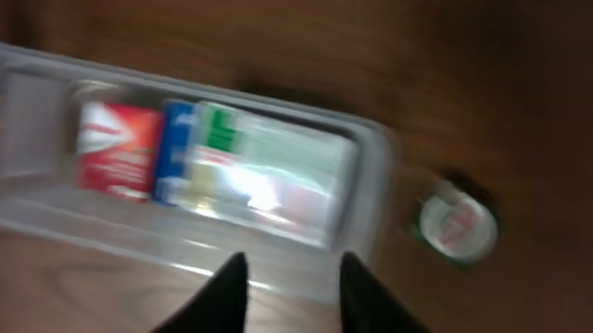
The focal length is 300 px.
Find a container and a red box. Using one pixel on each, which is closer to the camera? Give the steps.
Container: pixel (153, 232), depth ≈ 30.3 cm
Red box: pixel (120, 128), depth ≈ 26.8 cm
Depths: 26.8 < 30.3
Closer: red box
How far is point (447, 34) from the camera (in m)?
0.274
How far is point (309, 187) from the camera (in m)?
0.241
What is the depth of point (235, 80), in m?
0.295
